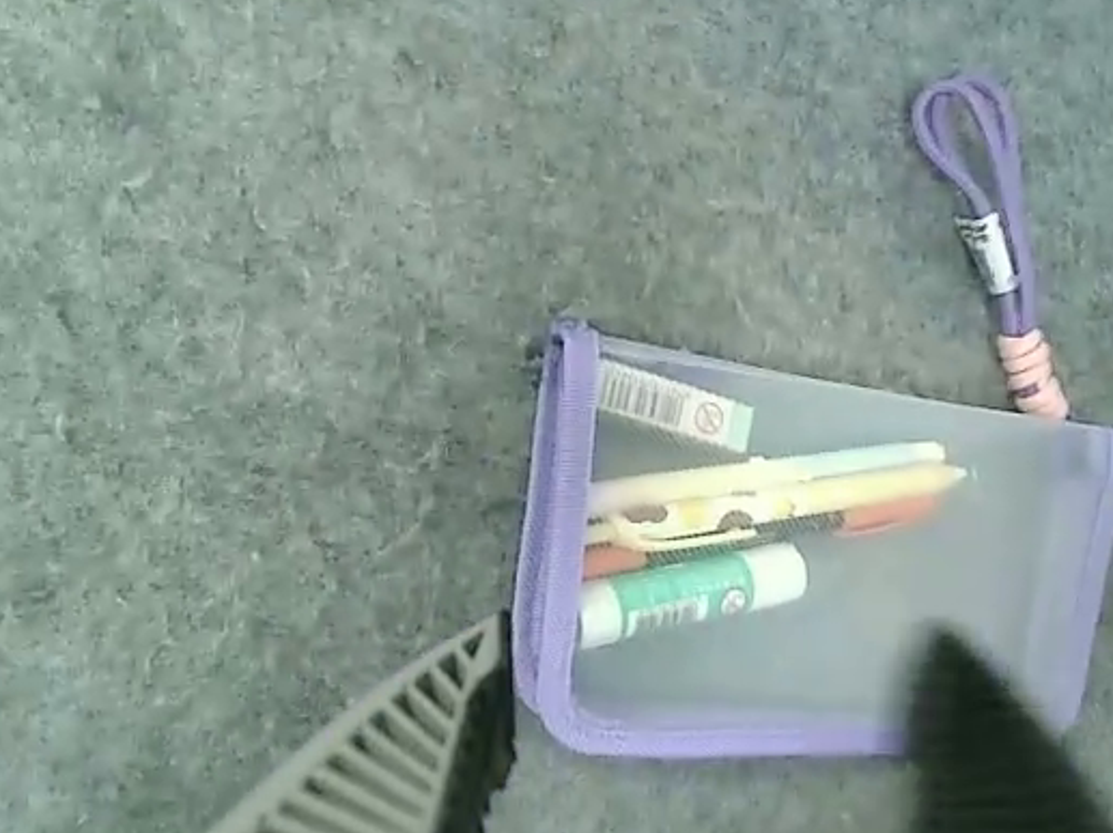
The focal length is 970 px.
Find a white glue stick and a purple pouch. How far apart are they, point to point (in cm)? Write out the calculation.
White glue stick: at (752, 580), depth ≈ 31.2 cm
Purple pouch: at (761, 636), depth ≈ 32.5 cm
Offset in the image plane ≈ 2.1 cm
Depth offset = 32.5 - 31.2 = 1.3 cm
Distance = sqrt(offset in the image plane^2 + depth offset^2) = sqrt(2.1^2 + 1.3^2) = 2.5 cm
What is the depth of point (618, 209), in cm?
31.8
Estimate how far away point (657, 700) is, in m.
0.309
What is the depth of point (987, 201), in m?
0.378
